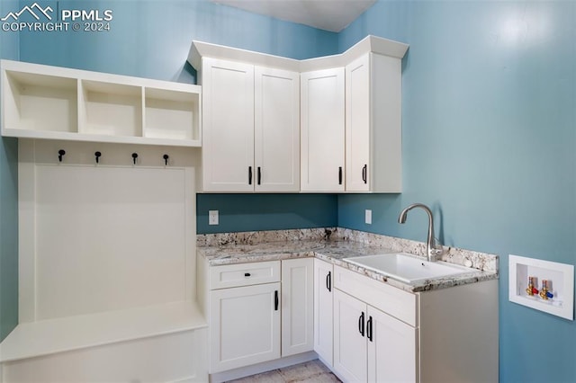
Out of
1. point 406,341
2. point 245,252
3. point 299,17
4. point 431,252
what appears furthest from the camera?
point 299,17

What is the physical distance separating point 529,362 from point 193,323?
1966mm

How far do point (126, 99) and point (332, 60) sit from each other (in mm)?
1651

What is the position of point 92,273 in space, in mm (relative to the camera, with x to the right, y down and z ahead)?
(-1476, 621, 2246)

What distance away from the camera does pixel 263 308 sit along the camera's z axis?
214cm

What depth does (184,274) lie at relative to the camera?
2492mm

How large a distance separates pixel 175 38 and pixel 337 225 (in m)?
2.23

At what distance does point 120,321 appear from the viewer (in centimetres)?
214

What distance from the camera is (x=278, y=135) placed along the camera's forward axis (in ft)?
8.03

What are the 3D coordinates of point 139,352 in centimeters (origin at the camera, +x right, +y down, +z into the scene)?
(-97, 106, 195)

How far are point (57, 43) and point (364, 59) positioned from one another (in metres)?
2.21

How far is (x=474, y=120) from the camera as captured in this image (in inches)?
67.6

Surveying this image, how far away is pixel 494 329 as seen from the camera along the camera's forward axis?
1.57 m

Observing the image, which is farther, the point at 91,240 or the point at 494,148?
the point at 91,240

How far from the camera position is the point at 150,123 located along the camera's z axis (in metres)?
2.37

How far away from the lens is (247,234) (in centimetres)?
265

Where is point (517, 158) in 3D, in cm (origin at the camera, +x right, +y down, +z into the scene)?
(116, -17, 150)

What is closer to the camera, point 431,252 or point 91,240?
point 431,252

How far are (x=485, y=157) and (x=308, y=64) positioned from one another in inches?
59.7

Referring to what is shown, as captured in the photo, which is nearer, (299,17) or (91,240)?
(91,240)

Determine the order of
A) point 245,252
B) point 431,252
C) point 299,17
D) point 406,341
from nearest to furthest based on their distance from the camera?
point 406,341 < point 431,252 < point 245,252 < point 299,17

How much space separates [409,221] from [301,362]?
1390 millimetres

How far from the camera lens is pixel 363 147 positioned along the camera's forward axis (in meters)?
2.20
